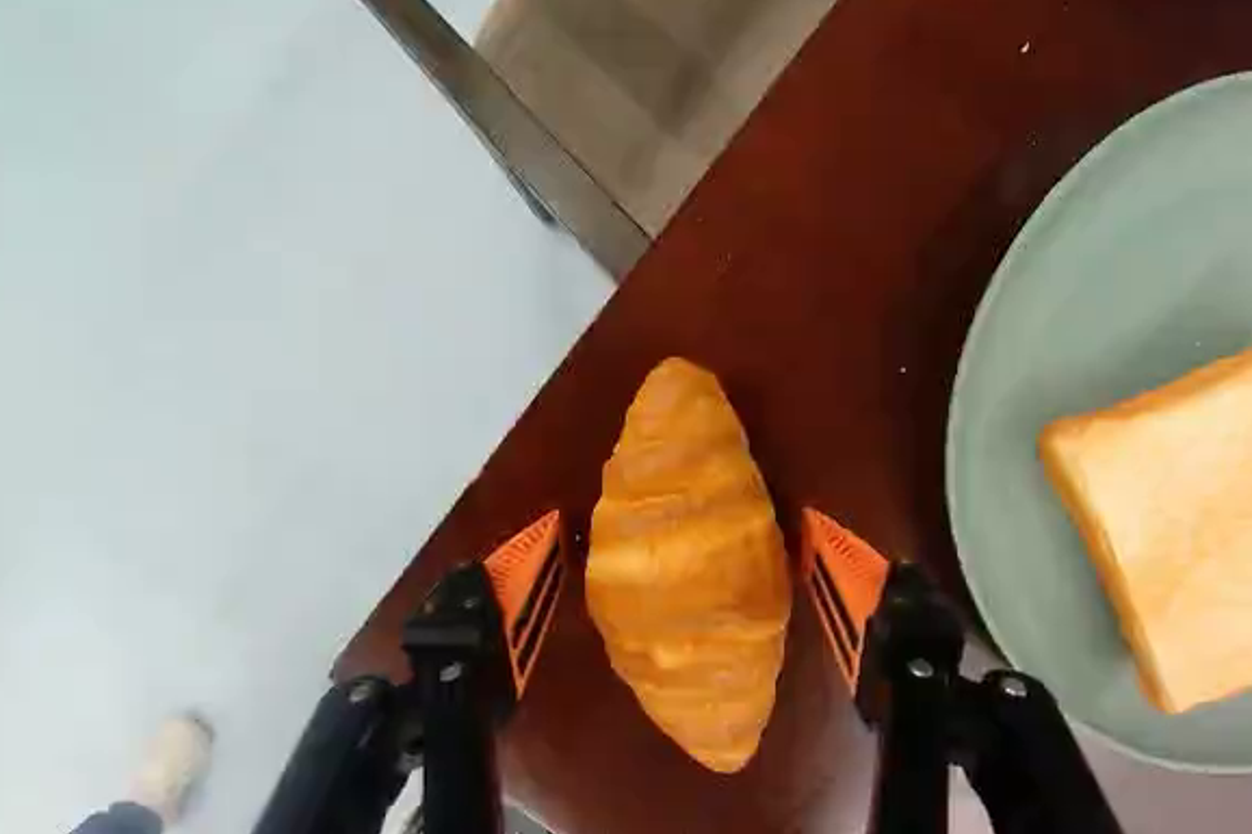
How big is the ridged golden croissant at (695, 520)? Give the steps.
True size ≈ 12.1 cm
Edge pixels: (672, 737), (712, 375)
Apparent size = √((712 - 672)² + (737 - 375)²) = 364 px
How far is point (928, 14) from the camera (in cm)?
18.1
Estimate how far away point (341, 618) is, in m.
0.951
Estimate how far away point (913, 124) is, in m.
0.185
